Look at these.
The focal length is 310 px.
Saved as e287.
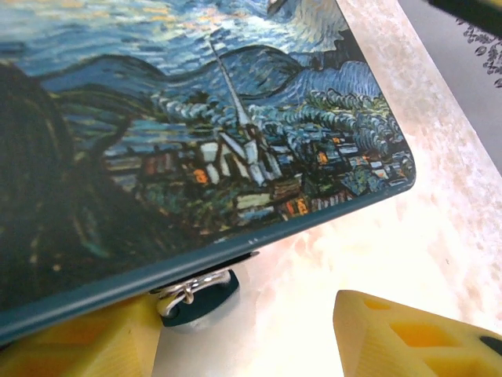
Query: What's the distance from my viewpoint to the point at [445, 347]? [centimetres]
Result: 6.0 centimetres
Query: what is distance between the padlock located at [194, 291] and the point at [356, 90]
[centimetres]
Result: 8.0 centimetres
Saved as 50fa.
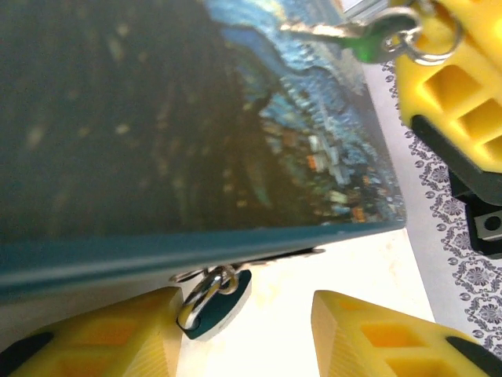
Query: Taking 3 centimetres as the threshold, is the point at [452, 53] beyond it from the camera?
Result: yep
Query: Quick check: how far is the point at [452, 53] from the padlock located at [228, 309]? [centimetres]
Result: 9.3 centimetres
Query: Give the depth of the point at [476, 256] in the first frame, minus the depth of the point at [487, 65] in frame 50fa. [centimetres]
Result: 21.9 centimetres
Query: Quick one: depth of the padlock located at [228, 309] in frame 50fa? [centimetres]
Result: 10.0 centimetres
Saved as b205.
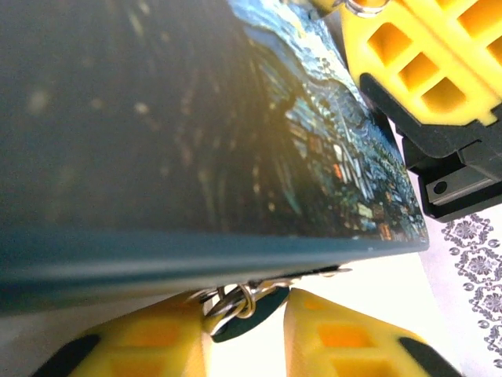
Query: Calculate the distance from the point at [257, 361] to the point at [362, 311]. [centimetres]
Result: 13.7 centimetres
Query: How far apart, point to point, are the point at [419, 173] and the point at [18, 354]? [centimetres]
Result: 15.5 centimetres
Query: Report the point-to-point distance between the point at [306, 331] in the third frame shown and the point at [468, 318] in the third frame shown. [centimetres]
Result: 58.0 centimetres
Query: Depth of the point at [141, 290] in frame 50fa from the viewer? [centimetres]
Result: 10.4 centimetres
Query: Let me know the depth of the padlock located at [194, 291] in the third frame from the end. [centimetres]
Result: 9.0 centimetres
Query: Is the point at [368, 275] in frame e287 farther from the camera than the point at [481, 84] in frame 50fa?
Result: yep
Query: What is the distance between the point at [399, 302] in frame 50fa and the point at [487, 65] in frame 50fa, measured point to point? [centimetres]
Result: 33.9 centimetres
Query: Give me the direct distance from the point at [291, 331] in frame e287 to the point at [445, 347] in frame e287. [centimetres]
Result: 9.1 centimetres
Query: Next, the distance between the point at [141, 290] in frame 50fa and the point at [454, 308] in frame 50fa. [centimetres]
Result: 58.5 centimetres
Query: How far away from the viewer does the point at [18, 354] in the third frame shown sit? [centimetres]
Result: 7.0 centimetres
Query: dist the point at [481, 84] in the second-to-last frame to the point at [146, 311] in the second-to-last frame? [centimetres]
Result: 9.6 centimetres
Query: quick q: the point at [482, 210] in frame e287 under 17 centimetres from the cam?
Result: nope
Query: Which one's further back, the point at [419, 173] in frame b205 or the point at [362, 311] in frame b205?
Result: the point at [362, 311] in frame b205
